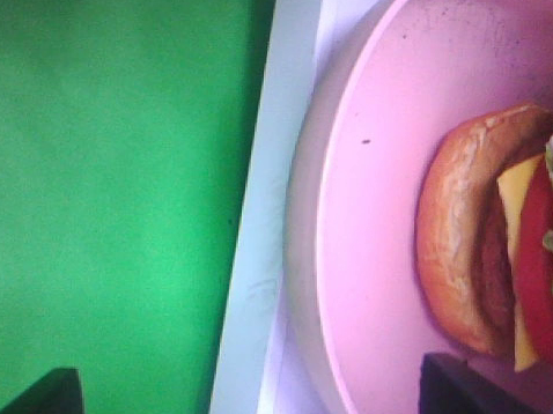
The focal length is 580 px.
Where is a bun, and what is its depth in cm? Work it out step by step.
Position in the image: (483, 146)
Endpoints: (452, 335), (501, 111)
Apparent size = √((501 − 452)² + (335 − 111)²) = 229 px
Real size ≈ 9.0 cm
Distance = focal length × real size / apparent size = 580 × 9.0 / 229 = 22.8 cm
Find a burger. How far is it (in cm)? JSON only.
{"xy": [516, 219], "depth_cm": 20.0}
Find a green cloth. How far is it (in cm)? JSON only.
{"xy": [64, 134], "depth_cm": 19.7}
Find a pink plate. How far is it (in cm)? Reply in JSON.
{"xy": [432, 61], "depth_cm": 22.2}
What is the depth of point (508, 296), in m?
0.212
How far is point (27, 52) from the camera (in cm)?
18.7
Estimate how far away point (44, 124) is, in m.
0.193
